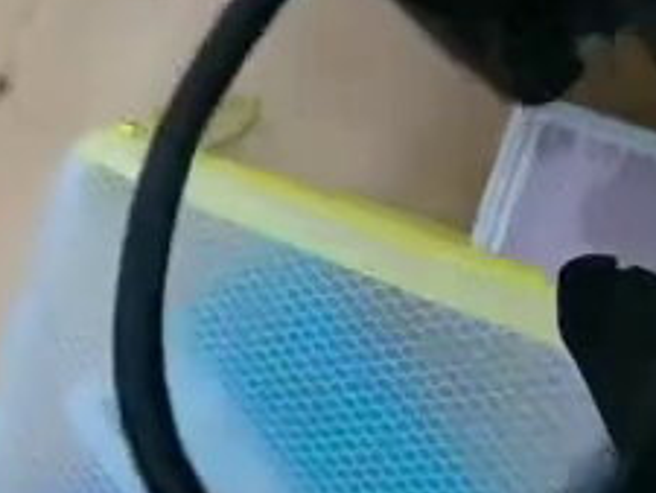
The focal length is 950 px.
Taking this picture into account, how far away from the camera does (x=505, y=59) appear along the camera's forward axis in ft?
0.654

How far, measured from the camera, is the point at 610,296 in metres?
0.109

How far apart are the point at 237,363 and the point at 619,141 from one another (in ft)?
0.467

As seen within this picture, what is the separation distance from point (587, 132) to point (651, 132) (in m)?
0.019

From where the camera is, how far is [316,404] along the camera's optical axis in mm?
295

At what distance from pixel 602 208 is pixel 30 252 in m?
0.194

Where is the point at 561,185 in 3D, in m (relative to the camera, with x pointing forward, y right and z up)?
(0.324, 0.074, 0.021)

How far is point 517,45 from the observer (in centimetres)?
19.9

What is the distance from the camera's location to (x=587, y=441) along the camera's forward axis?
0.930 feet

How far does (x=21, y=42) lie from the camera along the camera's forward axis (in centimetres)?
33.5

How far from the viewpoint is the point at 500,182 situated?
32.4 cm

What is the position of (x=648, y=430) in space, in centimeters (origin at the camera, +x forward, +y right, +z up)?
(10.3, 3.1, -1.8)

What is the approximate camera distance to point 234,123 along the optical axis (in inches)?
13.00

